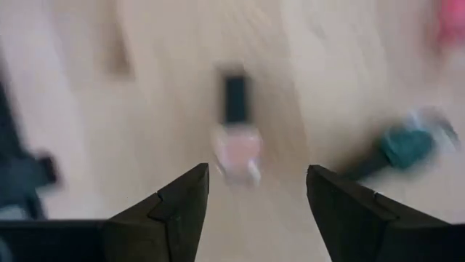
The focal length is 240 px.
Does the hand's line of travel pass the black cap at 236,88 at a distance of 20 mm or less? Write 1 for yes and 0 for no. 0
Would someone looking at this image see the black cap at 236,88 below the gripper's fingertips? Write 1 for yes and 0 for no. 0
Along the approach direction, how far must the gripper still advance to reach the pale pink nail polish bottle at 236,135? about 3.4 cm
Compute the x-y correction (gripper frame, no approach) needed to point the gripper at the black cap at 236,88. 0.9 cm left and 3.2 cm up
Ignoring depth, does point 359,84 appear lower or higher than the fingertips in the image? higher
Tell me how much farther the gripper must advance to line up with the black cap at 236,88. about 4.0 cm
